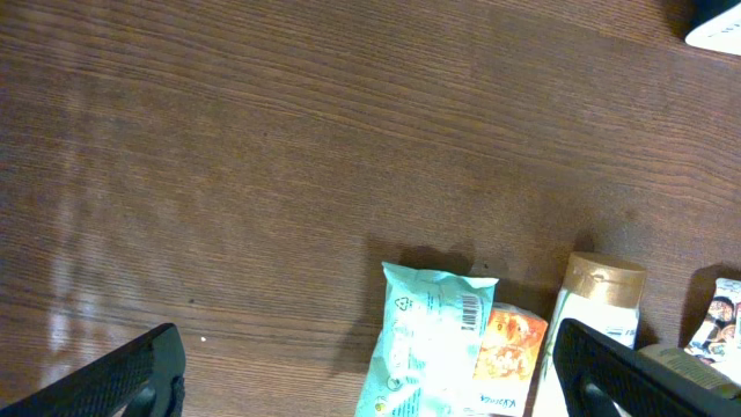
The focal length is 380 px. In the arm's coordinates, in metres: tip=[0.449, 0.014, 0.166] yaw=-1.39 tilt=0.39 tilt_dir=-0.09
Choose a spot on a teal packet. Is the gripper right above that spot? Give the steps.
Teal packet: pixel (438, 301)
Where the gripper would land: (342, 237)
Offset right in the image ≈ 0.062 m
Offset up in the image ≈ -0.039 m
Image right, in the arm's axes = (cos(yaw), sin(yaw)) = (cos(-1.39), sin(-1.39)) = (0.180, -0.984)
Image up, in the arm's axes = (-sin(yaw), cos(yaw)) = (0.984, 0.180)
Move = offset right × image right + offset up × image up = 0.062 × (0.180, -0.984) + (-0.039) × (0.984, 0.180) = (-0.027, -0.068) m
Target = tip + move = (0.449, 0.014) + (-0.027, -0.068) = (0.422, -0.054) m
Length of the move = √((-0.027)² + (-0.068)²) = 0.073 m
Lined up (within 0.02 m)? 0.073 ≥ 0.02, so no
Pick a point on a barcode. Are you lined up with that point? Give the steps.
Barcode: pixel (469, 300)
Where the gripper would land: (342, 237)
Offset right in the image ≈ 0.084 m
Offset up in the image ≈ -0.039 m
Image right, in the arm's axes = (cos(yaw), sin(yaw)) = (cos(-1.39), sin(-1.39)) = (0.180, -0.984)
Image up, in the arm's axes = (-sin(yaw), cos(yaw)) = (0.984, 0.180)
Move = offset right × image right + offset up × image up = 0.084 × (0.180, -0.984) + (-0.039) × (0.984, 0.180) = (-0.023, -0.090) m
Target = tip + move = (0.449, 0.014) + (-0.023, -0.090) = (0.426, -0.076) m
Length of the move = √((-0.023)² + (-0.090)²) = 0.093 m
Lined up (within 0.02 m)? 0.093 ≥ 0.02, so no
